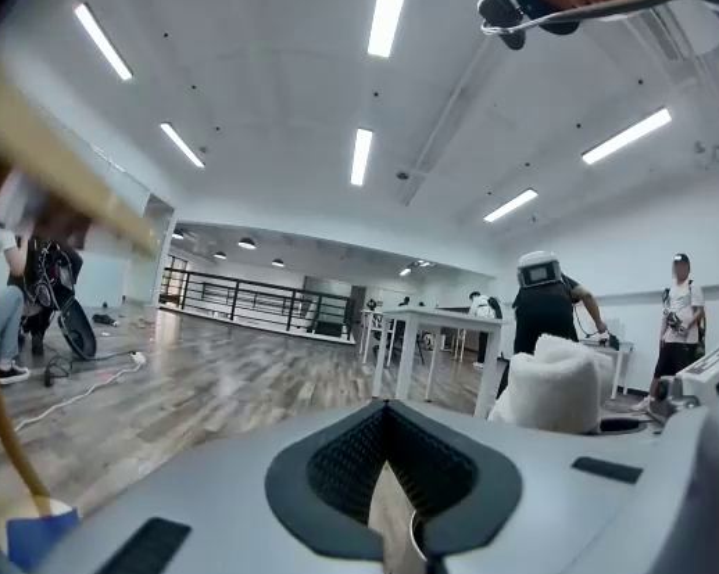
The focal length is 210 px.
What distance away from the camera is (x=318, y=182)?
4.514 meters

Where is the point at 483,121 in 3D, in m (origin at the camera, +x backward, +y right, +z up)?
(-2.265, 1.675, 2.414)

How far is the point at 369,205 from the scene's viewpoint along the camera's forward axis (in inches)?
182.51

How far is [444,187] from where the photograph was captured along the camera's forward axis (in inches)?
155.31

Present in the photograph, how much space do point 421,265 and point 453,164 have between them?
2.661m

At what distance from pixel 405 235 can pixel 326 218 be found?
70.86 inches

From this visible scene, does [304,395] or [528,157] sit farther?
[528,157]

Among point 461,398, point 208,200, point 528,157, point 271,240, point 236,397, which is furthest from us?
point 271,240

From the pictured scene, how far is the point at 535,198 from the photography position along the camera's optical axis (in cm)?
319.1

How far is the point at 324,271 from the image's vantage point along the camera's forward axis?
5.326 meters

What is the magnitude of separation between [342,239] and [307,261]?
1310 millimetres

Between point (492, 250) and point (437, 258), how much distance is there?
1673mm

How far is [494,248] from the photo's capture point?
16.025 feet

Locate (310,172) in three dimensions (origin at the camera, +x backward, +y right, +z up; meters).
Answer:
(-4.377, -1.118, 2.531)

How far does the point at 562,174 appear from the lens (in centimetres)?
237.4

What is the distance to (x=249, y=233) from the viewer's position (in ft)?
17.479

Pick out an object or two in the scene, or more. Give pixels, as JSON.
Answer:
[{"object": "cloth", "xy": [553, 390]}]

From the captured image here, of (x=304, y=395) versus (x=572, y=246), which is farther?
(x=572, y=246)
